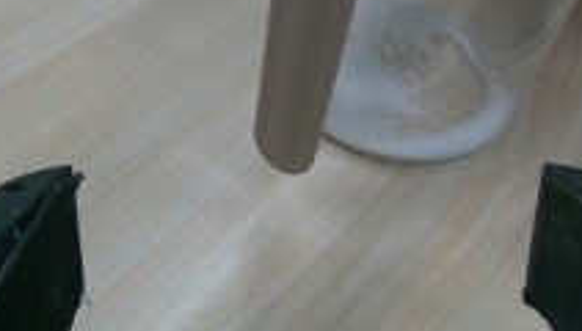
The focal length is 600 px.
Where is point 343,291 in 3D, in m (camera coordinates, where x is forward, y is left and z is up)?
(0.154, -0.013, -0.032)

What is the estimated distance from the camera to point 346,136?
17.9 cm

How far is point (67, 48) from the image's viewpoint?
197 millimetres

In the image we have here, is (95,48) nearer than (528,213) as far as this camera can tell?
No

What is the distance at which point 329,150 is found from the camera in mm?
183

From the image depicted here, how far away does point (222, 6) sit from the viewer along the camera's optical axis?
22.0cm

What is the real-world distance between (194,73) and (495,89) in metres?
0.09

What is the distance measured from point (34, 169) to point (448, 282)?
0.387 feet

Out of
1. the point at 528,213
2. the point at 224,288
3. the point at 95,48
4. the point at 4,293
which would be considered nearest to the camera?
the point at 4,293

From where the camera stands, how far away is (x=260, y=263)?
0.16m

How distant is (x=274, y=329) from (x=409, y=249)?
0.145ft

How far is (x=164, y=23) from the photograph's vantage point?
0.21 metres

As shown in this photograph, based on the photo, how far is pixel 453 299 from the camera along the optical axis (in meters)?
0.16

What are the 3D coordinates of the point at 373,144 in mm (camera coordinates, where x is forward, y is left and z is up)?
(178, -24, 6)

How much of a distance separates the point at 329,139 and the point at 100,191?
0.07 metres

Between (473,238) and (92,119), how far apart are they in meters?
0.12

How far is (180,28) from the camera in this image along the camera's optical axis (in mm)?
209

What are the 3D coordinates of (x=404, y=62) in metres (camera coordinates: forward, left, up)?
(0.157, -0.029, 0.027)

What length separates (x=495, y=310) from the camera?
156 millimetres

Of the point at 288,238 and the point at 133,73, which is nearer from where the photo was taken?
the point at 288,238

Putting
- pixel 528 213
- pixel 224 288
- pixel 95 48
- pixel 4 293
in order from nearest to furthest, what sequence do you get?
1. pixel 4 293
2. pixel 224 288
3. pixel 528 213
4. pixel 95 48

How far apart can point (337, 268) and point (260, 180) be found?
0.113 ft

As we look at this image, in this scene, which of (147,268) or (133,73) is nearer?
(147,268)
